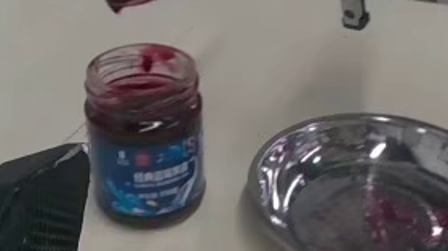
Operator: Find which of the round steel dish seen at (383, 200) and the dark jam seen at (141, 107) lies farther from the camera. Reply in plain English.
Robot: Of the round steel dish seen at (383, 200) and the dark jam seen at (141, 107), the more distant from the viewpoint is the round steel dish.
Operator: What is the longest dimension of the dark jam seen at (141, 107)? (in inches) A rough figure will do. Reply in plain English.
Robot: The estimated length of the dark jam seen at (141, 107) is 4 in.
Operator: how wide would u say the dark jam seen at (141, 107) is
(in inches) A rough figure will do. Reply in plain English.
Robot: To fit around the dark jam seen at (141, 107), the fingers should spread 2 in.
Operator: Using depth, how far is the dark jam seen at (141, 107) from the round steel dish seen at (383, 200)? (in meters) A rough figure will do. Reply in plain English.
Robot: The dark jam seen at (141, 107) and the round steel dish seen at (383, 200) are 0.14 m apart.
